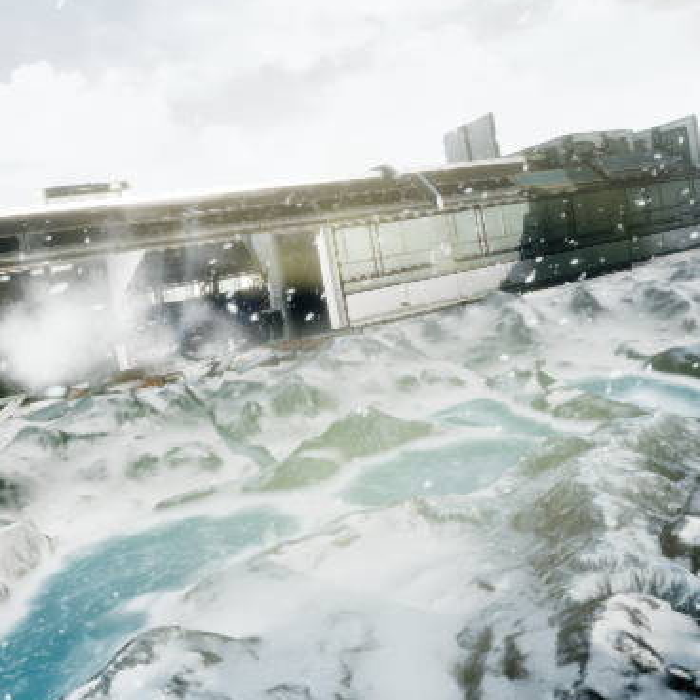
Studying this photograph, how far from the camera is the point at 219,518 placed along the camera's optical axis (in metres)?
7.99

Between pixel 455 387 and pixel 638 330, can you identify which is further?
pixel 638 330

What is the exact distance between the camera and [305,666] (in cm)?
441

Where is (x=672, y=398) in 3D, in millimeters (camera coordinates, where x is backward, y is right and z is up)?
(-9824, 5141, -741)

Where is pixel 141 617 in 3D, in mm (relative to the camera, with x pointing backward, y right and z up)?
(-5902, -1934, -2452)

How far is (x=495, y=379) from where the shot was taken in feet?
38.2

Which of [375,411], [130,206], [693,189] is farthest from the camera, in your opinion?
[693,189]

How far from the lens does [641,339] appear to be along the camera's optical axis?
12823mm

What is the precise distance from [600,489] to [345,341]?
7.81m

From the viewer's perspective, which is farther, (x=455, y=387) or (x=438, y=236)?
(x=438, y=236)

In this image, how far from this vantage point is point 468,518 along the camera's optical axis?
20.3 ft

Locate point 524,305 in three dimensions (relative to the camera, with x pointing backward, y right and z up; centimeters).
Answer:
(-1474, 422, 113)

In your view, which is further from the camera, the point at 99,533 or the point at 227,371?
the point at 227,371

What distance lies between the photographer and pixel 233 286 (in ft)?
76.3

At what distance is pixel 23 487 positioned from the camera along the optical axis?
27.7ft

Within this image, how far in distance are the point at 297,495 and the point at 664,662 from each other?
16.4ft

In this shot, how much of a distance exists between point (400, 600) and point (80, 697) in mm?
2368

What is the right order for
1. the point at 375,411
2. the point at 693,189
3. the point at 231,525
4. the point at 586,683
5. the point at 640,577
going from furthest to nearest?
the point at 693,189
the point at 375,411
the point at 231,525
the point at 640,577
the point at 586,683

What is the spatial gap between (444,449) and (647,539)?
4313 millimetres

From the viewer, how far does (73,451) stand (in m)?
9.19

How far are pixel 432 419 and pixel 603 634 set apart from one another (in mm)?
7496

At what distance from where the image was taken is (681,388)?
9865mm

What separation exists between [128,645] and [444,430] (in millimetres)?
5712
